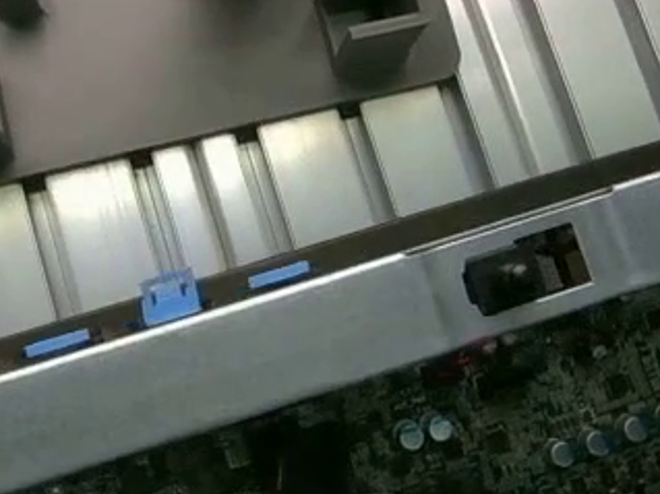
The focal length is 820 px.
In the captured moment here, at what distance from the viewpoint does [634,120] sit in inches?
12.66

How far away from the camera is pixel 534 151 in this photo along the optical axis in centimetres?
31.6

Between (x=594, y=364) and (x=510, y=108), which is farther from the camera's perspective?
(x=510, y=108)

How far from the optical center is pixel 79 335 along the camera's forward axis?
0.469ft

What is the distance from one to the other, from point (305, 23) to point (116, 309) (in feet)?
0.42

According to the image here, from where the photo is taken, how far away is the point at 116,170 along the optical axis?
298mm

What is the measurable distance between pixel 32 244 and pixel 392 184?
5.30 inches

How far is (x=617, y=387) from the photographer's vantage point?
288 mm

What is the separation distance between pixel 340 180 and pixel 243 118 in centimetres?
4.3

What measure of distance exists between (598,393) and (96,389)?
21.1 cm

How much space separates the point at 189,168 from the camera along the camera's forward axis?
30.1 cm

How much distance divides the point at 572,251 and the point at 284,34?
0.653ft

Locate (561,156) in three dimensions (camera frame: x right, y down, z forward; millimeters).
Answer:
(88, -35, 317)

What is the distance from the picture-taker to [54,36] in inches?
11.65

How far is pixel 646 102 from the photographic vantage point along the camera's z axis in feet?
1.06

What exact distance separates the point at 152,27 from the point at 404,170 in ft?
0.36

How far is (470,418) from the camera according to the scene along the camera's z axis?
282 mm

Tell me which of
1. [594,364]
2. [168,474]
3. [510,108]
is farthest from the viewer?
[510,108]

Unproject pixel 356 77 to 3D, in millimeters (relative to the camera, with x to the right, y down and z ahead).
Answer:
(10, -64, 307)

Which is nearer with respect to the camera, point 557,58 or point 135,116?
point 135,116

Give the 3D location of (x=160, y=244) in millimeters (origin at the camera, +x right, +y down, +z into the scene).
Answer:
(-62, -1, 296)

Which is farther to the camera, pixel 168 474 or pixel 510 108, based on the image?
pixel 510 108

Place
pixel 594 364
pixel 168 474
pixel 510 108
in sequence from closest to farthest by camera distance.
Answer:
pixel 168 474
pixel 594 364
pixel 510 108
